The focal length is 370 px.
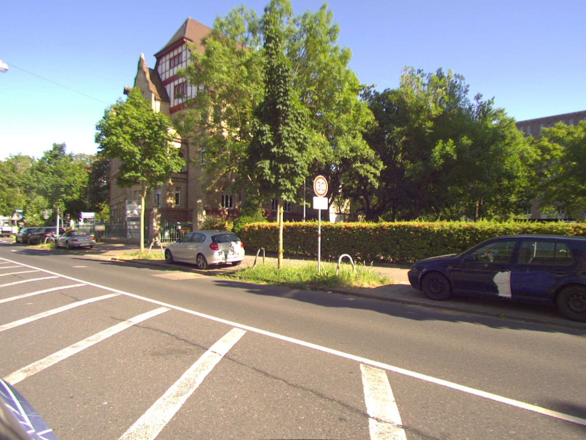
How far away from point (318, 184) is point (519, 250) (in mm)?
5446

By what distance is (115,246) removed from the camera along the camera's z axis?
28573 millimetres

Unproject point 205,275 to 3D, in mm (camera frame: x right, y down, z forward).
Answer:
(-3123, 1906, 13145)

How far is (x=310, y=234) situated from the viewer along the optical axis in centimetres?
1638

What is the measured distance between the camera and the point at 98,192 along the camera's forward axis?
7130 cm

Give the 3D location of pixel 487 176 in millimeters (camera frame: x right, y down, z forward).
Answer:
(13903, -3010, 25705)

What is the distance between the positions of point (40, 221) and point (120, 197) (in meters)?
21.5

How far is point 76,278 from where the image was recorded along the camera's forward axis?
11051mm

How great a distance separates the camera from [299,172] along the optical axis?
11.4 metres

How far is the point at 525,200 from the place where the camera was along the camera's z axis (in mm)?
41056

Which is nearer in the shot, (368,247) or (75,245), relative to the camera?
(368,247)

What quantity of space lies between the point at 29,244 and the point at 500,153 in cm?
3810

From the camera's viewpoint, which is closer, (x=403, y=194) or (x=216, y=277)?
(x=216, y=277)

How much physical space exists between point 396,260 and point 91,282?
10.1m

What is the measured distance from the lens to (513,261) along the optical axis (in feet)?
22.3

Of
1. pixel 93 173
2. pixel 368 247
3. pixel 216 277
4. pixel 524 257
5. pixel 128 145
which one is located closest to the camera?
pixel 524 257

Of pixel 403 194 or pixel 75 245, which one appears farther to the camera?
pixel 403 194

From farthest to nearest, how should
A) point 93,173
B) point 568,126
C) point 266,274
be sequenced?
point 93,173, point 568,126, point 266,274

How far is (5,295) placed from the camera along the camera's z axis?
7.95 metres

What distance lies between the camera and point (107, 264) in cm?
1620

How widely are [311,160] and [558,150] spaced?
4532cm

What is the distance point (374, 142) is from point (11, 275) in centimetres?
2986

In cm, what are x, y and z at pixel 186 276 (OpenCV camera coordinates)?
(-363, 186, 1259)
